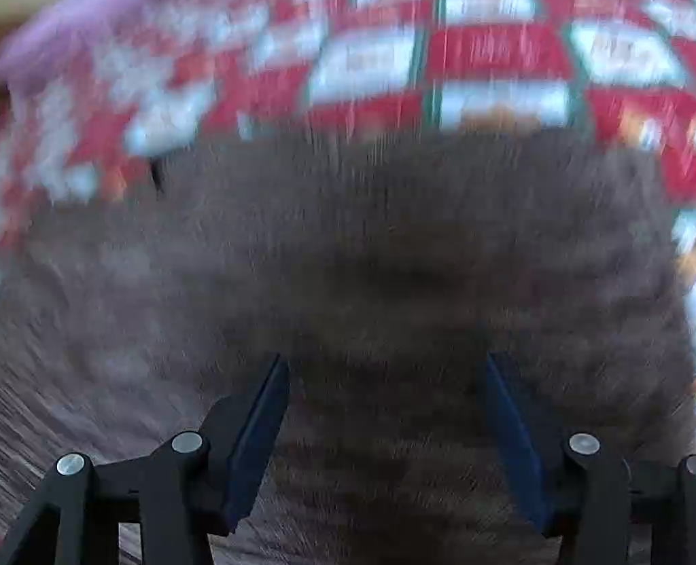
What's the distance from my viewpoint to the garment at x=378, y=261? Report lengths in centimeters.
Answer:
16.2
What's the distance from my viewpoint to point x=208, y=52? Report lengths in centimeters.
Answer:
40.8
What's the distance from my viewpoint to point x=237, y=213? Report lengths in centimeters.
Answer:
21.6
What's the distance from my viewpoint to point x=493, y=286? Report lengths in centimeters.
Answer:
14.0
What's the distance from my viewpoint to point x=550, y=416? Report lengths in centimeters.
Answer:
8.3
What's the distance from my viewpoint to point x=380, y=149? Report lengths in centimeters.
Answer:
20.2
